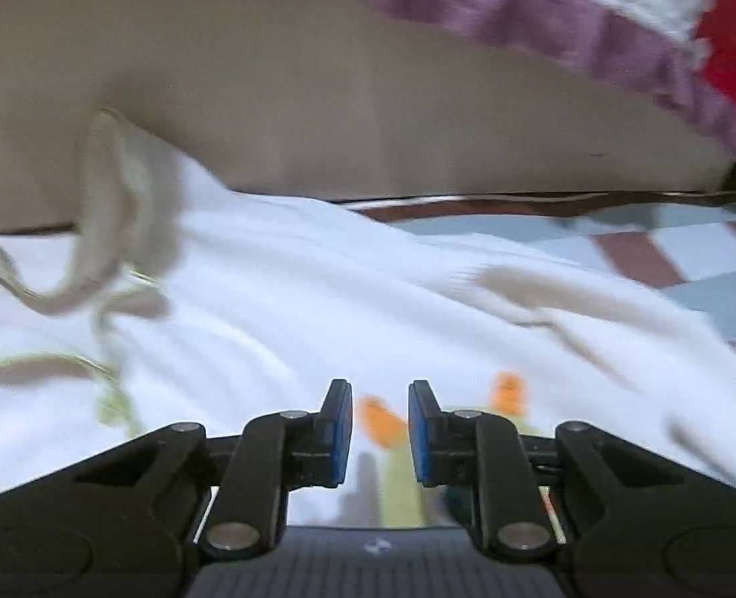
Tell me the distance from the camera to the rumpled white garment at (303, 291). Reply in plain English.
=> From where the picture was taken, the rumpled white garment at (303, 291) is about 28.7 centimeters away.
Which sits closer to the camera, the surface at (397, 268) or the surface at (269, 531), in this frame? Reply in plain English.
=> In this photo, of the surface at (397, 268) and the surface at (269, 531), the one closer to the camera is the surface at (269, 531).
How far away from the viewer does the surface at (397, 183) sit? Reply in plain English.
=> Measured from the camera, the surface at (397, 183) is 35.2 centimeters away.
what is distance of the surface at (383, 273) to the camera
Reply in plain English.
=> From where the picture was taken, the surface at (383, 273) is about 30.2 centimeters away.
Is the surface at (552, 468) or is the surface at (378, 343) the farther one from the camera? Reply in plain English.
=> Of the surface at (552, 468) and the surface at (378, 343), the one farther from the camera is the surface at (378, 343).
Estimate how far from the lens the surface at (385, 322) is. Reply in plain English.
=> In this image, the depth of the surface at (385, 322) is roughly 27.8 centimeters.
